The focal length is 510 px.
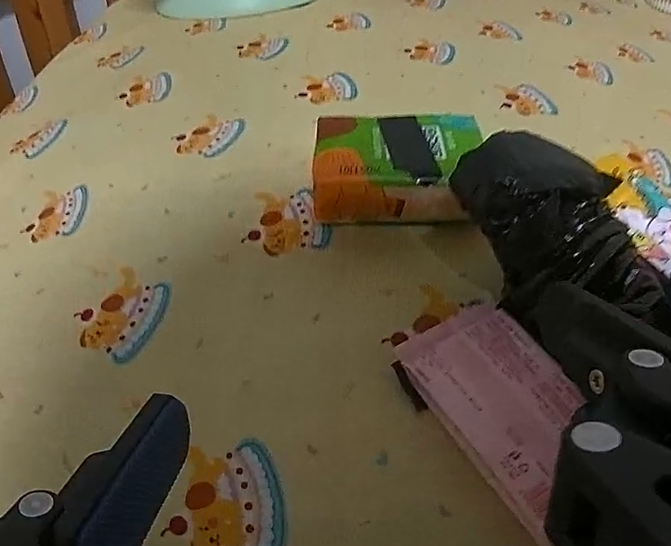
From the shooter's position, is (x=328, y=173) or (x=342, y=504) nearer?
(x=342, y=504)

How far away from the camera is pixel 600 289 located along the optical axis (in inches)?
5.55

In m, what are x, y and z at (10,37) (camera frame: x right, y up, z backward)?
(-0.510, 0.353, -0.602)

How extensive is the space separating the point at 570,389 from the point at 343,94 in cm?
21.0

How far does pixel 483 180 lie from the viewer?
15.4cm

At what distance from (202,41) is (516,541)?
1.222ft

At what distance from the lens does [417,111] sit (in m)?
0.266

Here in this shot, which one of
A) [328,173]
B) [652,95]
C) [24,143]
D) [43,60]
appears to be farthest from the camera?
[43,60]

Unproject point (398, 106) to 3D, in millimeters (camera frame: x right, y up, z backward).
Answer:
(34, 92, -271)

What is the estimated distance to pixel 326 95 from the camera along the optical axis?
0.923ft

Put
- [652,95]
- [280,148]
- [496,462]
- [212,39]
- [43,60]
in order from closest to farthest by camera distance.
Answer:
1. [496,462]
2. [280,148]
3. [652,95]
4. [212,39]
5. [43,60]

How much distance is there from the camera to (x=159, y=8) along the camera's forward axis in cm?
41.0

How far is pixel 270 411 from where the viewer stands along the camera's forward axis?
153mm

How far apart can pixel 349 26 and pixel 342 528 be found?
34.4cm

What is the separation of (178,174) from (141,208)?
2.8 cm

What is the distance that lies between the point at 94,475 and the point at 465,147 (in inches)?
6.95

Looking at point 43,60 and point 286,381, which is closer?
point 286,381

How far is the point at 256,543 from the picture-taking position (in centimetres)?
12.5

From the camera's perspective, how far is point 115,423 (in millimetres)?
150

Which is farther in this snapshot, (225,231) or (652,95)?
(652,95)

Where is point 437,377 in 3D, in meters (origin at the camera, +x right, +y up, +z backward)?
(0.030, -0.032, -0.148)

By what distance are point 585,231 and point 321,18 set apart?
30.9 cm

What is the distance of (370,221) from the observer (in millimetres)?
201
